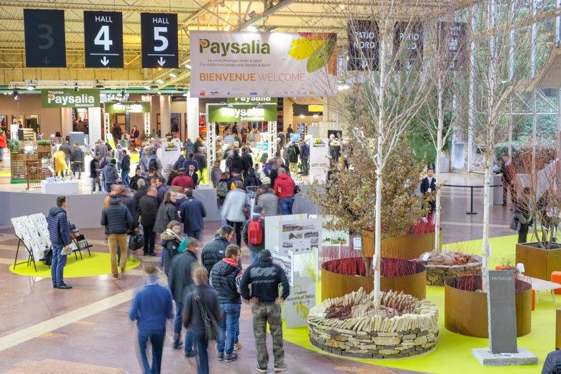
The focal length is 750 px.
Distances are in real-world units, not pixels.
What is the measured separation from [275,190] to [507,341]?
28.1ft

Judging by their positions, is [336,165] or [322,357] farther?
[336,165]

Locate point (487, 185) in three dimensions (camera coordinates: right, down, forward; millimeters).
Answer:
(2783, -18, 10094)

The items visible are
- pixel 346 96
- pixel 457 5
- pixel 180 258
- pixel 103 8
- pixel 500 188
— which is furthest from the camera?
pixel 103 8

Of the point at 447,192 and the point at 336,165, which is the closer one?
the point at 336,165

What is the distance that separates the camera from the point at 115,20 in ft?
54.1

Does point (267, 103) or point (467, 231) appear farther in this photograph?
point (267, 103)

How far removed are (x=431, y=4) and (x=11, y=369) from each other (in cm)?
746

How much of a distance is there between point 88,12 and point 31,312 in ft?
25.9

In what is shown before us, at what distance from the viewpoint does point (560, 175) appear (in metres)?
13.1

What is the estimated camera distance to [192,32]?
1831 cm

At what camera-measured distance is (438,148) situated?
13.3m

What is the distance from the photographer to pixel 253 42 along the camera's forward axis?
18.8 m

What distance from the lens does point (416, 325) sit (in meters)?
8.88

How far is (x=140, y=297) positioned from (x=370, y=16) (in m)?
4.91

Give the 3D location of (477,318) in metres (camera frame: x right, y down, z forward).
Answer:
(2.50, 1.67, 9.53)

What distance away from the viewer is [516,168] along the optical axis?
58.0ft

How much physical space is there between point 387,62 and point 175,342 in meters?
4.30

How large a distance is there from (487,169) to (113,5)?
60.5 feet

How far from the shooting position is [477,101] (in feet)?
34.2

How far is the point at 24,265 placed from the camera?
14.2 metres

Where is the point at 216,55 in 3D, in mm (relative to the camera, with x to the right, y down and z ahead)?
(-1592, -3282, 18688)

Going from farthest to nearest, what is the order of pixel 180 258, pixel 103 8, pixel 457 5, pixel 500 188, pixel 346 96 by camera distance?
pixel 103 8
pixel 500 188
pixel 346 96
pixel 457 5
pixel 180 258
